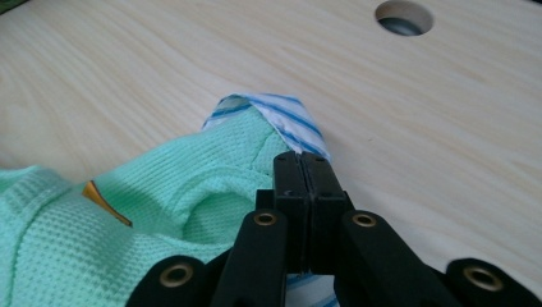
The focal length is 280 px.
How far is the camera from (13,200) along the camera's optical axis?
9.5cm

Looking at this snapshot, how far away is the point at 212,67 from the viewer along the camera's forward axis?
0.722ft

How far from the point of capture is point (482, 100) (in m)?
0.196

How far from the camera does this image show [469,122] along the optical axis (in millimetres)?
188

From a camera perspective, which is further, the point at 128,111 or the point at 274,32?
the point at 274,32

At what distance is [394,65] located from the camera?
0.705 feet

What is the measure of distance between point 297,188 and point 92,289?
7.0 cm

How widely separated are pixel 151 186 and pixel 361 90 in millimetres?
156

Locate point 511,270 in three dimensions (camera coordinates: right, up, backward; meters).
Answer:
(0.127, -0.061, -0.145)

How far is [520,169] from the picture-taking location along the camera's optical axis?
0.561 ft

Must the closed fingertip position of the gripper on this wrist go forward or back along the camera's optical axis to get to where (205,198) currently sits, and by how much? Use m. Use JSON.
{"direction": "forward", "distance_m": 0.041}

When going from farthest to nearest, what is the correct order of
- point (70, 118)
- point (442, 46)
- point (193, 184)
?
point (442, 46), point (70, 118), point (193, 184)

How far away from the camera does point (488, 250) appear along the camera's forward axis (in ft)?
0.492

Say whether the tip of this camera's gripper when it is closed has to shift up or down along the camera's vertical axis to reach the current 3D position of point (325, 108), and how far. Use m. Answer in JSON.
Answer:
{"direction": "up", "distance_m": 0.039}

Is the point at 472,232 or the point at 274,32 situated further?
the point at 274,32

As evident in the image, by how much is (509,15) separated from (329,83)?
0.175 m

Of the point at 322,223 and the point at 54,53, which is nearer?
the point at 322,223

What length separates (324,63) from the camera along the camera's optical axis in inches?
8.59

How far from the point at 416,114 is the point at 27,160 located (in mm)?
267

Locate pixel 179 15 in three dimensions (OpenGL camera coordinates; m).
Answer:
(-0.083, 0.125, -0.251)

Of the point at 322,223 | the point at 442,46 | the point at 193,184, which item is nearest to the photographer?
the point at 322,223

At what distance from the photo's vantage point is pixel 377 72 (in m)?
0.212

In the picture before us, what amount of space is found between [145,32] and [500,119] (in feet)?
0.934

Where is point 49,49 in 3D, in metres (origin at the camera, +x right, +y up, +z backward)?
(-0.190, 0.090, -0.237)

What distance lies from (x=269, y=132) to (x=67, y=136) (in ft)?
0.492

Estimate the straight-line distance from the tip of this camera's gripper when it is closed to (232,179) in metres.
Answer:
0.038

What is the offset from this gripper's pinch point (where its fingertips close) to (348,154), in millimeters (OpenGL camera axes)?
(42, 6, -68)
